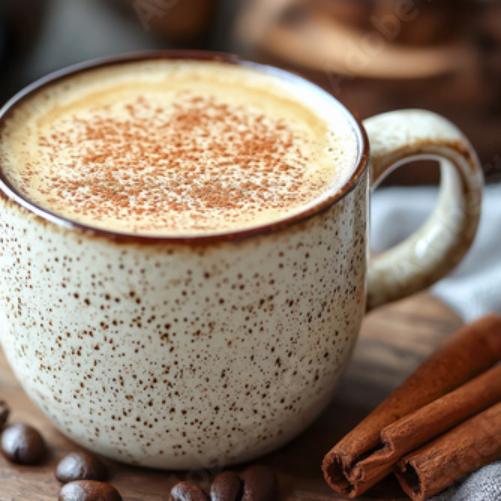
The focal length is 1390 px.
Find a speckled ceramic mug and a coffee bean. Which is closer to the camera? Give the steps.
Speckled ceramic mug: at (209, 300), depth ~ 30.1 cm
Coffee bean: at (80, 467), depth ~ 33.3 cm
Depths: 30.1 < 33.3
Closer: speckled ceramic mug
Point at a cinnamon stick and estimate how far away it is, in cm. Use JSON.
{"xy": [417, 395], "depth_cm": 34.9}
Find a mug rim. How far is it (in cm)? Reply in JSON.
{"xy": [167, 239], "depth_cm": 29.3}
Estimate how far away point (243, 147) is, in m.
0.335
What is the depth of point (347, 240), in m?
0.315
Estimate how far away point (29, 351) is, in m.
0.325
